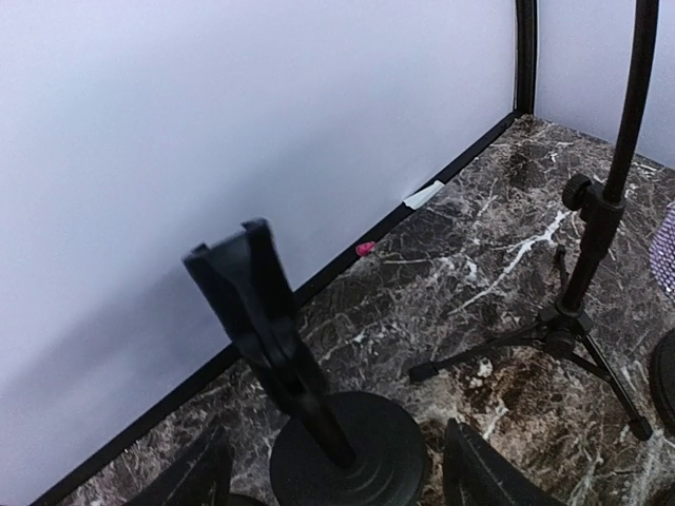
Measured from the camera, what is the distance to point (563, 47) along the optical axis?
0.455 metres

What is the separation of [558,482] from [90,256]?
0.366 metres

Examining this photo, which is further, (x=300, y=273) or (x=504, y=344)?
(x=300, y=273)

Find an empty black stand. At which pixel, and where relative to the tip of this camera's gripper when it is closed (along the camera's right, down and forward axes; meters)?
(254,306), offset (-0.031, -0.034, 0.043)

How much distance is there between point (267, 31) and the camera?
9.25 inches

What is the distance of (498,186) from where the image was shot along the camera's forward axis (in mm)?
409

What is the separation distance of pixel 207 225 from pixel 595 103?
25.06 inches

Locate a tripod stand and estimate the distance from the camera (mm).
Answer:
(591, 265), 175 mm

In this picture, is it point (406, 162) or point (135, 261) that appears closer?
point (135, 261)

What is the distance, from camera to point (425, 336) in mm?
294

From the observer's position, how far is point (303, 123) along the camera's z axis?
297 millimetres

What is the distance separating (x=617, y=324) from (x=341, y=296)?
0.266 m

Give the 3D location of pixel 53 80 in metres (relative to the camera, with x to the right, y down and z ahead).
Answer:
(-0.165, -0.104, 0.155)

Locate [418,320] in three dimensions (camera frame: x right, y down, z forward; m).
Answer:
(0.078, 0.058, 0.307)

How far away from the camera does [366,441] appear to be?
0.734ft

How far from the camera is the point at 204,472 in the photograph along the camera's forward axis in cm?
7.4

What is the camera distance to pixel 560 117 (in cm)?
54.3

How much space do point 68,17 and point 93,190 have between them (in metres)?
0.115
